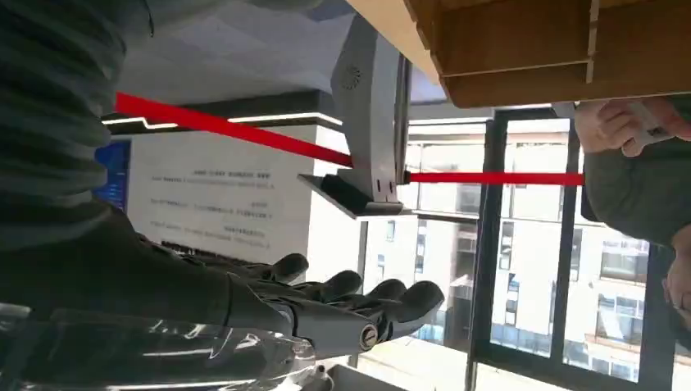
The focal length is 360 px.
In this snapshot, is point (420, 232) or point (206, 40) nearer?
point (206, 40)

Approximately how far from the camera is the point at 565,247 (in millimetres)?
2927

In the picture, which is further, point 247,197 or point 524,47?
point 247,197

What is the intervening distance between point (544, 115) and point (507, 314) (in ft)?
5.848

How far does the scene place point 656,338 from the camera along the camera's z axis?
7.937 ft

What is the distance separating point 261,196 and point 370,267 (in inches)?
53.13

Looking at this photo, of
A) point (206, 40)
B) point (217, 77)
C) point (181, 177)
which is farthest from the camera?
point (181, 177)

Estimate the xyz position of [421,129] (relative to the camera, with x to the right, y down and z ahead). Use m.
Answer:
(0.786, -0.676, 3.662)

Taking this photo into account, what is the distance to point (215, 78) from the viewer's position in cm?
310.0

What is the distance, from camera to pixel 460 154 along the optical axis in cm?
348.5

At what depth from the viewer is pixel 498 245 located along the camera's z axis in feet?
10.367

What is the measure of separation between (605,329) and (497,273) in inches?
34.31

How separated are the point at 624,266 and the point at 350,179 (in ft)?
8.774

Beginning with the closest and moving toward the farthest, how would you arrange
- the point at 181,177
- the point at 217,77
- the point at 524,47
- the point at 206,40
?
the point at 524,47 < the point at 206,40 < the point at 217,77 < the point at 181,177

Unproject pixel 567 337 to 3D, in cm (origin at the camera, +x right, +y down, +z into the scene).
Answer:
(182.3, 116.6, 287.5)

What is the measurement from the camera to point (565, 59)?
224 millimetres

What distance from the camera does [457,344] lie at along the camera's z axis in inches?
129.68

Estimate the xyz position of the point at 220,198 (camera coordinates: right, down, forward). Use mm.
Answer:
(-1277, 34, 3635)

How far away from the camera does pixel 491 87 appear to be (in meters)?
0.273

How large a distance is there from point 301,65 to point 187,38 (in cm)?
79.2

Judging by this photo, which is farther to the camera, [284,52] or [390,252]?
[390,252]

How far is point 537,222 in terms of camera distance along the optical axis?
305.4 centimetres

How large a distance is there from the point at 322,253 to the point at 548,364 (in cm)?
208.4
